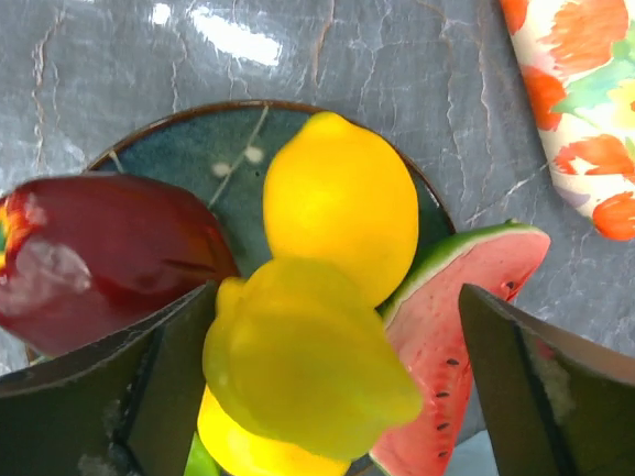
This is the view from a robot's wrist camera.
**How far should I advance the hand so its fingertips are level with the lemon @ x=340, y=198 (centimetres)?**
2.8

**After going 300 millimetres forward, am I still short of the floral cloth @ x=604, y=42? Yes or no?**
No

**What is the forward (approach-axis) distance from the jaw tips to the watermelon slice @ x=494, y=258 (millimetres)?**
40

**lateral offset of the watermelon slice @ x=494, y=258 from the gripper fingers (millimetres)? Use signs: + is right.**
71

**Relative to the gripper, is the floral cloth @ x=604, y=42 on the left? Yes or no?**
No

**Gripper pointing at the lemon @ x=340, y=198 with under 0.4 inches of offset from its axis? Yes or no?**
No

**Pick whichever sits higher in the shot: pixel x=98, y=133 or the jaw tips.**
Pixel x=98, y=133

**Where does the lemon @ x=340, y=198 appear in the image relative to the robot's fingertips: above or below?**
Above

